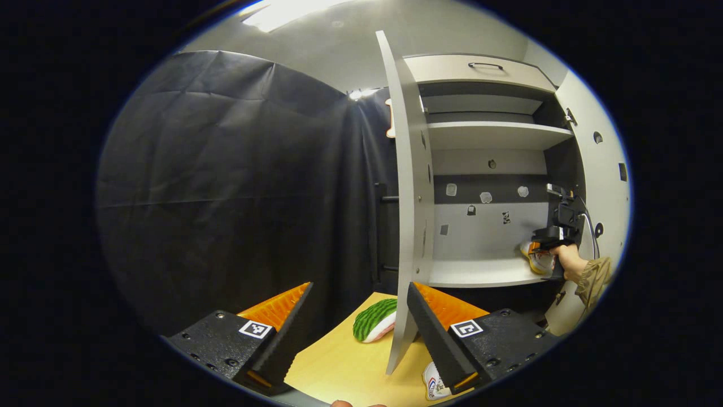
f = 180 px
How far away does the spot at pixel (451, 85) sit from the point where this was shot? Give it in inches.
14
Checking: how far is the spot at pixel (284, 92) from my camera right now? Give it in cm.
57
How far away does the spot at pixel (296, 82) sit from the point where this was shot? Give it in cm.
60
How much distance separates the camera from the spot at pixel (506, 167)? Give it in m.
0.47
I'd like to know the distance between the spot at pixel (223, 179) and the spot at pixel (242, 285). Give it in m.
0.40
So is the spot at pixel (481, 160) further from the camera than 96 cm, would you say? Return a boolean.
false
